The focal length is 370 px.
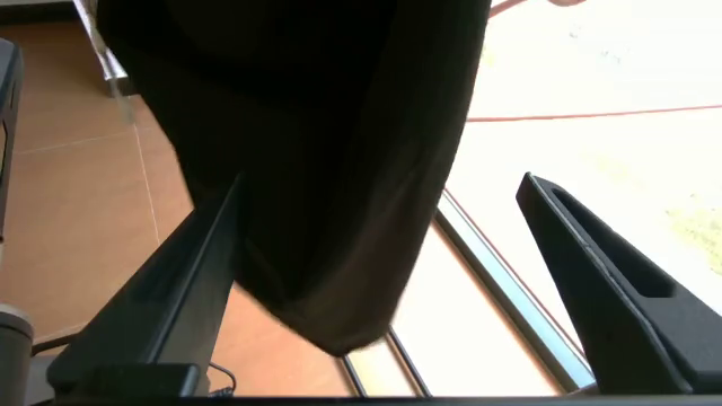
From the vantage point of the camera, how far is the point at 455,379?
1.007 metres

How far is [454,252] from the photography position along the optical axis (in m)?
1.267

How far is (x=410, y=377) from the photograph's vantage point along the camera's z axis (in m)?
1.003

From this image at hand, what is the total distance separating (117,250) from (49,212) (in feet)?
0.981

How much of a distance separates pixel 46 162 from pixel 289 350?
3.776 ft

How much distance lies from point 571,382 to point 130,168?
64.03 inches

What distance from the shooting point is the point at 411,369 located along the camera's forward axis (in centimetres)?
101.0

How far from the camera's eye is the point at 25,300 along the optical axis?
1010 millimetres

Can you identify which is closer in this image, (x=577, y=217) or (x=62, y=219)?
(x=577, y=217)

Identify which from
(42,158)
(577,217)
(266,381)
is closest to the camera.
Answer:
(577,217)

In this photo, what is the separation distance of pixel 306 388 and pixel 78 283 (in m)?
0.743

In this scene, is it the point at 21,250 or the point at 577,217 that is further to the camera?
the point at 21,250

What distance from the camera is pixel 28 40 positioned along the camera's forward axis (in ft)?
5.853

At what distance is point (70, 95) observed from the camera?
1.560 m

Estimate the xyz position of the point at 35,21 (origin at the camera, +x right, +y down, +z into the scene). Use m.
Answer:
(-1.702, -0.967, 1.884)

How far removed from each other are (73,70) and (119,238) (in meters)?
1.040

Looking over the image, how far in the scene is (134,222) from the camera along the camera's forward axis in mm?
1216

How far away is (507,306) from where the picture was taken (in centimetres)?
115.3

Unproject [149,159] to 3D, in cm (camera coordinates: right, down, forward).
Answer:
(-81.0, -17.7, 139.4)

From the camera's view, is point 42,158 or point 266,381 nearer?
point 266,381

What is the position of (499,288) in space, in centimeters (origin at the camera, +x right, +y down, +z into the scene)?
(45.2, 26.7, 116.7)

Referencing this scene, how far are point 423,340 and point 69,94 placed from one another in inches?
69.82

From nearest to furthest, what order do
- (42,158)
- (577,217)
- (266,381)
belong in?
(577,217)
(266,381)
(42,158)
